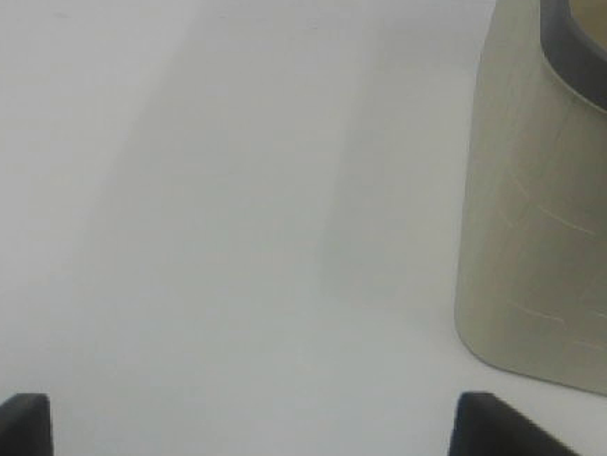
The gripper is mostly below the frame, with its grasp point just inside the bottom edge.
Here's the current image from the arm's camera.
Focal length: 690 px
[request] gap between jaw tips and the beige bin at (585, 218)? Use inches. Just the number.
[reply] 9.7
